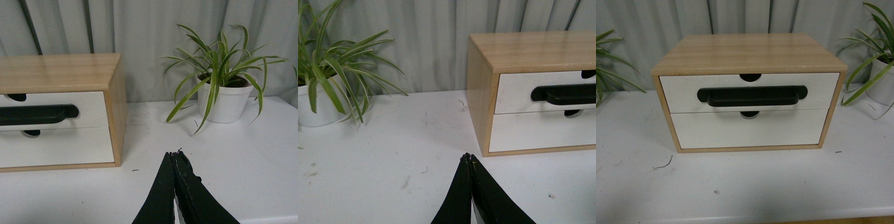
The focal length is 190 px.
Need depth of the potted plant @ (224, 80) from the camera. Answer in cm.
56.6
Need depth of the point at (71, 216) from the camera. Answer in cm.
33.7
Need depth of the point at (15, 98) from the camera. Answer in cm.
33.9
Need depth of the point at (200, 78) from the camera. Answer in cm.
57.7
